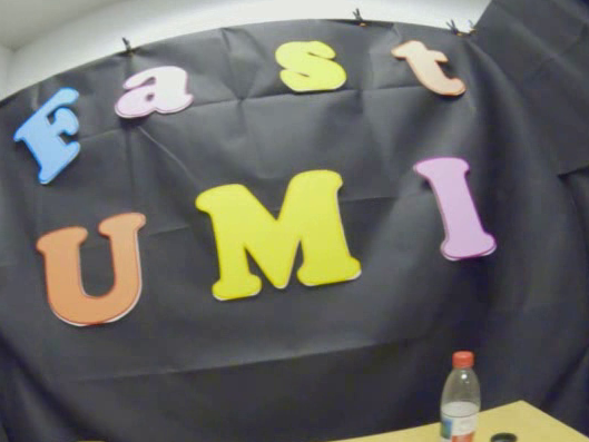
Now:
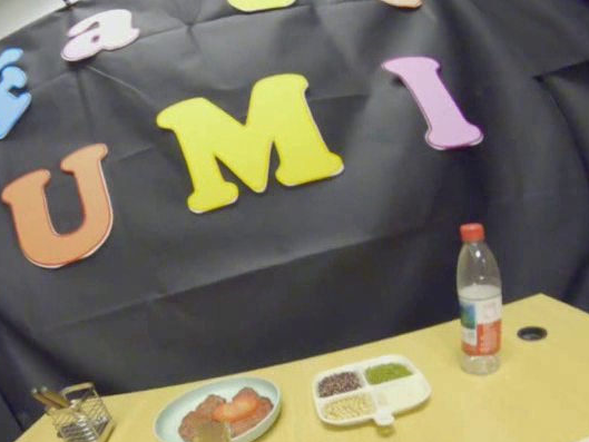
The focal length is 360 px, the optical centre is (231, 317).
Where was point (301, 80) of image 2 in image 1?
[336, 178]
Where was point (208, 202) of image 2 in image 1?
[232, 291]
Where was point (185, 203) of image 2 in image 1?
[210, 288]
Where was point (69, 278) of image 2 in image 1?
[90, 338]
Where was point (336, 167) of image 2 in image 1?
[354, 272]
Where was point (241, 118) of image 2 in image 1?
[274, 212]
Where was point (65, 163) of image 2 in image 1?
[103, 225]
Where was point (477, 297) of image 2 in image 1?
[456, 414]
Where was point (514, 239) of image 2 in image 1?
[508, 346]
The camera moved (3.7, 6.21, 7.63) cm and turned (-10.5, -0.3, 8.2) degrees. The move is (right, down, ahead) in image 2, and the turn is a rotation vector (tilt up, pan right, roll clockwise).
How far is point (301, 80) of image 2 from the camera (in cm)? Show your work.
Same point in image 1: (336, 178)
Lens distortion: too large to triangulate
Depth by eye ≈ 65.4 cm
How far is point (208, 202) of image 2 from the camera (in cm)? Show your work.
Same point in image 1: (232, 291)
Lens distortion: too large to triangulate
Depth by eye ≈ 76.4 cm
